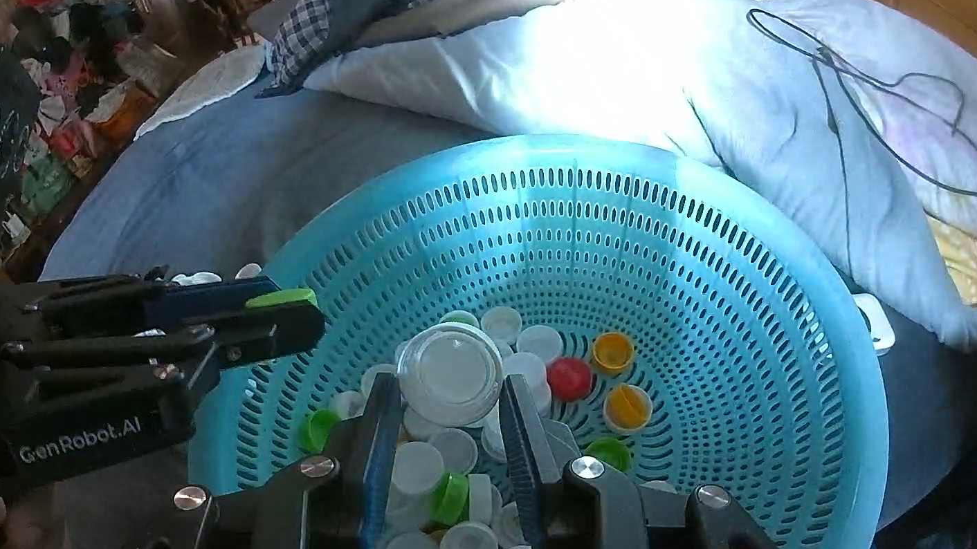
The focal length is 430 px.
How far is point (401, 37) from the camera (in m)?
0.70
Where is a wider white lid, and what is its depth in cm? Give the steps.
Location: (450, 373)
Opposite edges: (438, 324), (464, 426)
Size in pixels = √((464 - 438)² + (426 - 324)²) = 105 px
True size ≈ 3.0 cm
Distance = focal length × true size / size in pixels = 430 × 3.0 / 105 = 12.3 cm
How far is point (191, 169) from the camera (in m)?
0.63
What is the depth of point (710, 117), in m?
0.33
